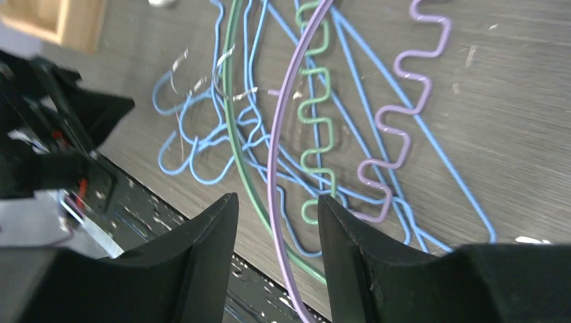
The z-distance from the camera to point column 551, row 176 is 203 mm.
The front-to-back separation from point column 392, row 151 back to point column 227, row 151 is 91 mm.
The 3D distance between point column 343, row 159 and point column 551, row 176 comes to 152 mm.
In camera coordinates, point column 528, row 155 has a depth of 210 mm.
